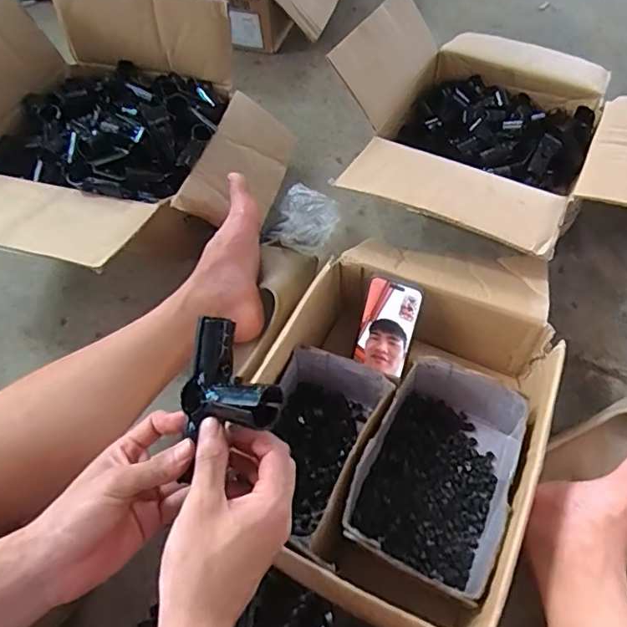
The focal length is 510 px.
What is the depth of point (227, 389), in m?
0.40
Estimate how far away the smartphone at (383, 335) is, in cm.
64.7
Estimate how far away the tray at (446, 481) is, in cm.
56.3
